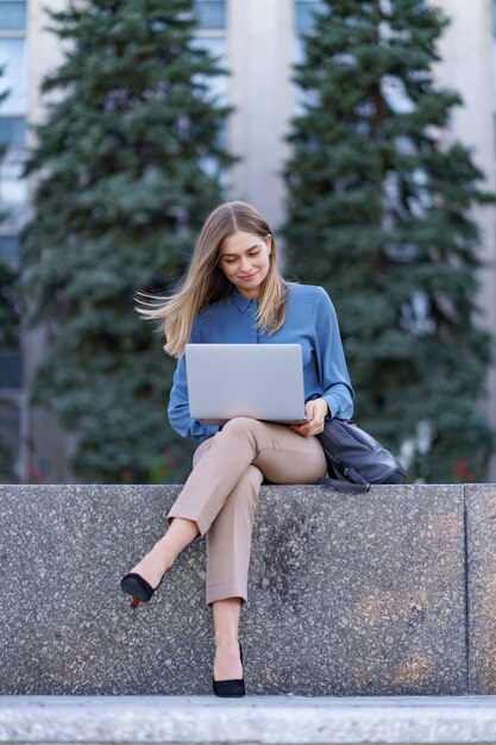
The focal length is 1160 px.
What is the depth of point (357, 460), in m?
3.92
